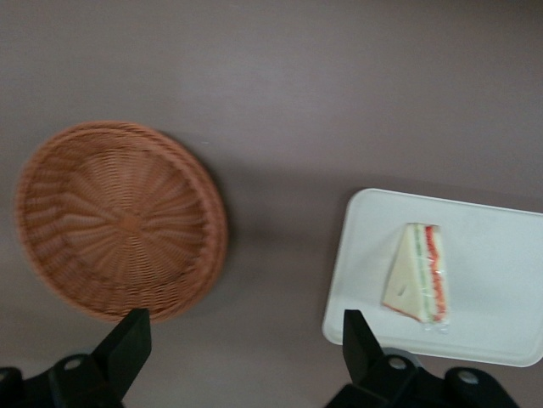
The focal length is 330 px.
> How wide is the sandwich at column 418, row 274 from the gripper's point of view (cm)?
8.7cm
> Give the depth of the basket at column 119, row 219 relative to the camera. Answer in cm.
49.0cm
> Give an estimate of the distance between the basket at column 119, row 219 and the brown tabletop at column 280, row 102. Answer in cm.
29.3cm
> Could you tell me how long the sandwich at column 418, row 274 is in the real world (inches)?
5.4in
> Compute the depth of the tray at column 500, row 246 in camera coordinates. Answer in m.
0.508m
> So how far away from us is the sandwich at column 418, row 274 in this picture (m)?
0.461m
